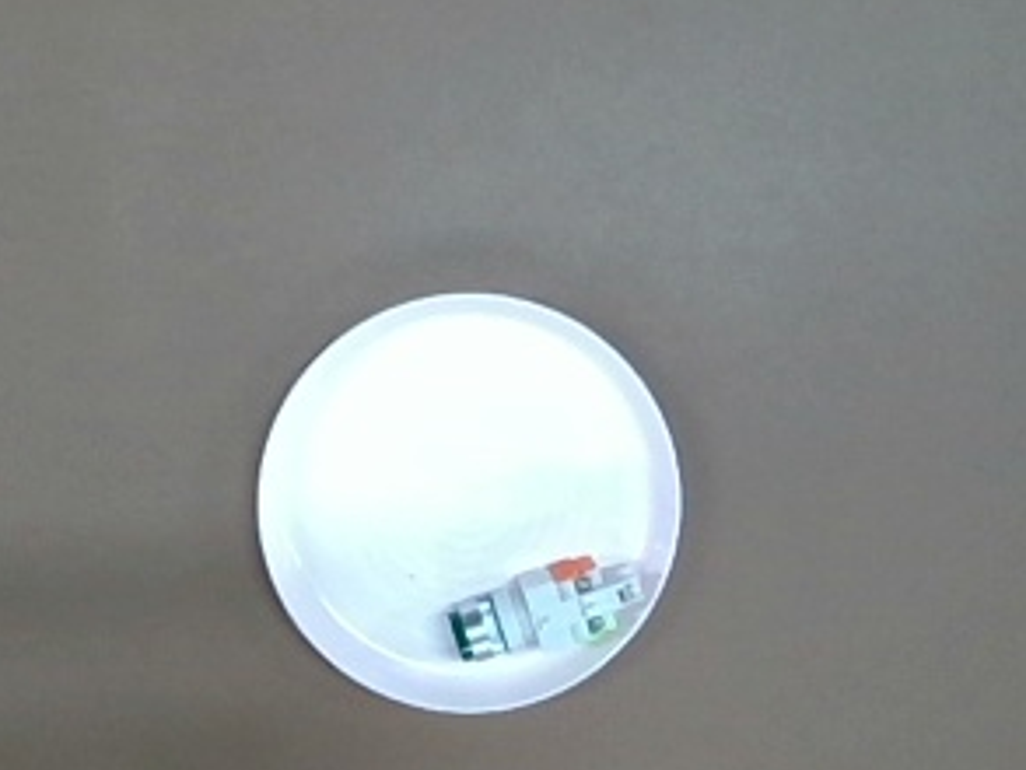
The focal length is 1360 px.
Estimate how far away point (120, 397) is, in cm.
60.7
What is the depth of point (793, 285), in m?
0.593
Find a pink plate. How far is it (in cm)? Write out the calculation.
Pixel: (421, 435)
Opposite edges: (257, 504), (681, 504)
Size in pixels = 681 − 257 = 424 px
Physical size ≈ 18.6 cm
Distance from the camera = focal length × physical size / size in pixels = 1360 × 18.6 / 424 = 59.7 cm
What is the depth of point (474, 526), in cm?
60.4
